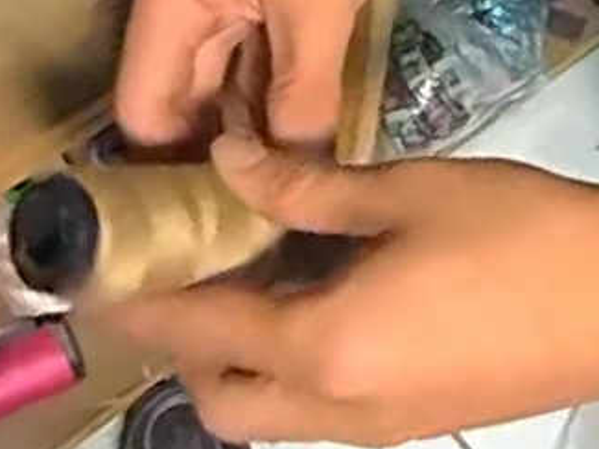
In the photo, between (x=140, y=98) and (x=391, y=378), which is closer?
(x=391, y=378)

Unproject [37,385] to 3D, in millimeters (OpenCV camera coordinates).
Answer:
(-171, 104, 677)

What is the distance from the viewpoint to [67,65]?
44.7 centimetres

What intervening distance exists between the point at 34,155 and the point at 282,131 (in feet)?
0.581

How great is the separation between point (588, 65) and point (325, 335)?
72.3cm

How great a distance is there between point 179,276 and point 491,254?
8.0 centimetres

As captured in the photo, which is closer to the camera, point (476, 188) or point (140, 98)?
point (476, 188)

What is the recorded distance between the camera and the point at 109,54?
45.2 cm

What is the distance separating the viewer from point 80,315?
0.696 m

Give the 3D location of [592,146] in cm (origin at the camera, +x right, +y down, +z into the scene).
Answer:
(24.4, -6.6, 86.1)

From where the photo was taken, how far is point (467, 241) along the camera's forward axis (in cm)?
23.1

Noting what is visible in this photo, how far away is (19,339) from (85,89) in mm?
288

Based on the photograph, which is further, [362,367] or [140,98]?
[140,98]

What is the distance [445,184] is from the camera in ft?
0.800

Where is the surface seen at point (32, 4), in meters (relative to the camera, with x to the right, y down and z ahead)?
(-0.122, -0.101, 0.464)

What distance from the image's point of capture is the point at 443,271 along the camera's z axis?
228 millimetres

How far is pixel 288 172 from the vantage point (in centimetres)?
26.6

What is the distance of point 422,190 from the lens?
244 millimetres

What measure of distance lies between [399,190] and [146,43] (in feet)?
0.288

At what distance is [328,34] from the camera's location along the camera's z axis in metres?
0.283
